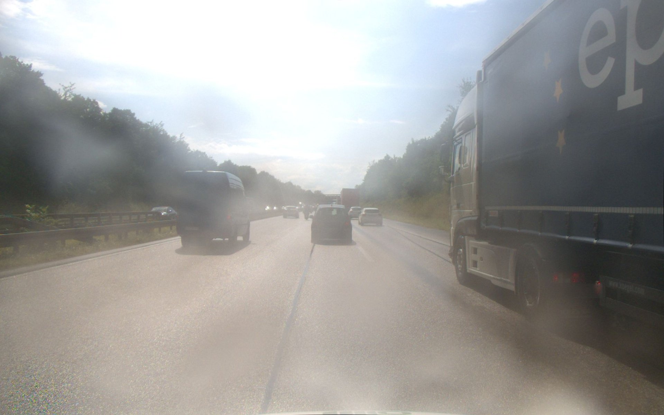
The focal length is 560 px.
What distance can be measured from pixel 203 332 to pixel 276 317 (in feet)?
4.18

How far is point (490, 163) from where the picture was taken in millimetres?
10059

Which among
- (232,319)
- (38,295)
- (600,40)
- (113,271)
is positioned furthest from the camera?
(113,271)

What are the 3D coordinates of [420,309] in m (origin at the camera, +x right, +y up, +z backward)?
(1.24, -1.50, -8.35)

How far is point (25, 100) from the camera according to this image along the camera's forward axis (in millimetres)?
63631

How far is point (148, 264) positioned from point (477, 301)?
8.73 m

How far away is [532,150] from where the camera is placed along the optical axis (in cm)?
755

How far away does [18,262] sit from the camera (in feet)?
43.9

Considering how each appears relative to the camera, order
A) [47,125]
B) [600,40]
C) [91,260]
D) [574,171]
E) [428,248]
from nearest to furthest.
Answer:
[600,40] < [574,171] < [91,260] < [428,248] < [47,125]

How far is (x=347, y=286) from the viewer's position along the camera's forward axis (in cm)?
1048

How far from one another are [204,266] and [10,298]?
16.6 feet

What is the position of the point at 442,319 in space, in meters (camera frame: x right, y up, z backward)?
(1.43, -1.48, -7.55)

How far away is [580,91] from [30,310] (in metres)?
7.81

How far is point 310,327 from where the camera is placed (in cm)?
691

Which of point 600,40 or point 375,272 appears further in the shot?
point 375,272

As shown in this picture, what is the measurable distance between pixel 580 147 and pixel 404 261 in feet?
31.2

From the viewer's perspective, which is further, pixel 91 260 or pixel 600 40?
pixel 91 260

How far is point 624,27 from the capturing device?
5.38 metres

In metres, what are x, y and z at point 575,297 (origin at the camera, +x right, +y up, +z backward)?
(2.78, -1.04, -6.52)

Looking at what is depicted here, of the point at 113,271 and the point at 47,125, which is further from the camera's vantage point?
the point at 47,125

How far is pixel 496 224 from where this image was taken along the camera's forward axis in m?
9.20

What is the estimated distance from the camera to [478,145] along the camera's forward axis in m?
10.4

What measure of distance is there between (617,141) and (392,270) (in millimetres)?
8367
